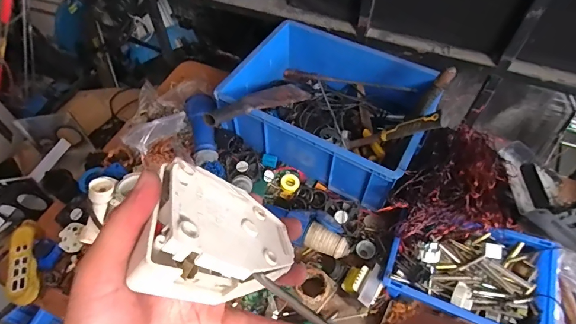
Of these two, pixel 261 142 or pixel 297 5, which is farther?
pixel 297 5

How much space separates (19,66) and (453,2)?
66.66 inches

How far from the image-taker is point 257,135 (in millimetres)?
963

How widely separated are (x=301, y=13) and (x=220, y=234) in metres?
0.982

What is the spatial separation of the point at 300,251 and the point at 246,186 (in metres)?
0.197

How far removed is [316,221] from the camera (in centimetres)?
81.3

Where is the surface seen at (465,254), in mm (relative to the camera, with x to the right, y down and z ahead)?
(368, 192, 758)

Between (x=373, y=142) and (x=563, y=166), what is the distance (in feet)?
5.102

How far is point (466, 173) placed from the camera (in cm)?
73.0

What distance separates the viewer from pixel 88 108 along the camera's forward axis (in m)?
1.418

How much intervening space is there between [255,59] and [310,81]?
0.200 metres

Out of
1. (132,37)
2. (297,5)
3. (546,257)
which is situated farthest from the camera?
(132,37)

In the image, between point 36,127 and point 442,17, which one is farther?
point 36,127

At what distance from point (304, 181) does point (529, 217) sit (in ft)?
1.608

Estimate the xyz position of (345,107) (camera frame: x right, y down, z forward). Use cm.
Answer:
(15.8, -15.2, 101.2)

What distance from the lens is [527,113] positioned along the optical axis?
1.253m

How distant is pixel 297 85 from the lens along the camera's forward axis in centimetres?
110.6

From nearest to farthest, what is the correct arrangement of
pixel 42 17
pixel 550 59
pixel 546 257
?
pixel 546 257, pixel 550 59, pixel 42 17

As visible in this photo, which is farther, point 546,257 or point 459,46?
point 459,46

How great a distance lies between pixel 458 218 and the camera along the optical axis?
2.520ft

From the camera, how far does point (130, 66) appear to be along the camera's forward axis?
180.2 cm

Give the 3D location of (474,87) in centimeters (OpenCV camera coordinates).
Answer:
(63.9, -25.4, 125.1)

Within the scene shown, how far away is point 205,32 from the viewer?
1855mm
